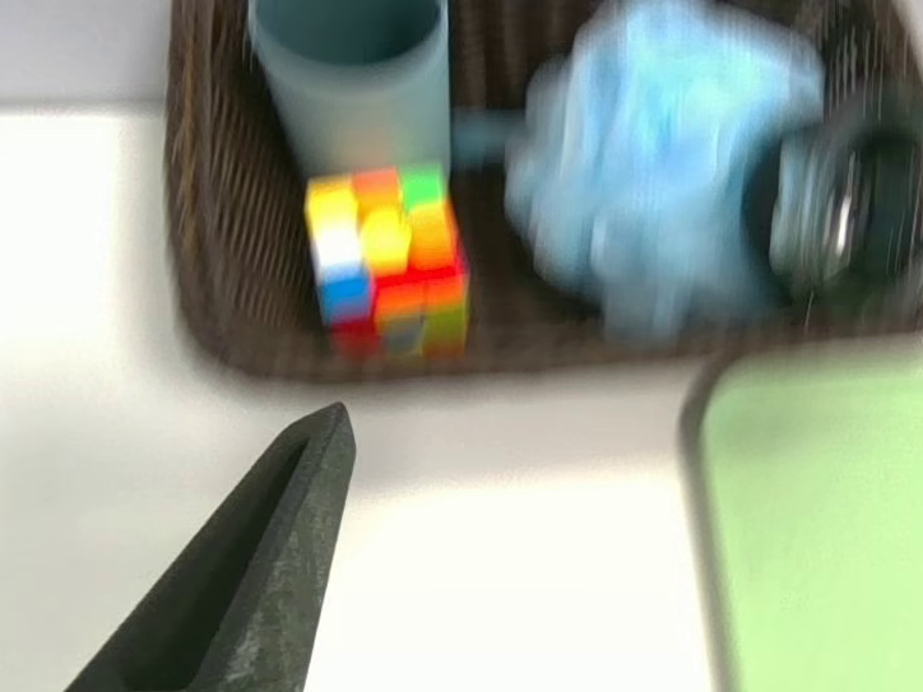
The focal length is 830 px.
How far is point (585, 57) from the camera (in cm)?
34.9
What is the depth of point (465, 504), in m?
0.38
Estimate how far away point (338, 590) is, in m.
0.36
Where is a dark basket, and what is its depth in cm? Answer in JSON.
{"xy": [237, 237], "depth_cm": 31.8}
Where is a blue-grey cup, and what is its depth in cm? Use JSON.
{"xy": [351, 52], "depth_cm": 35.6}
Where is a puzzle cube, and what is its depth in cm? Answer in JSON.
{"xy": [385, 246], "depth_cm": 34.0}
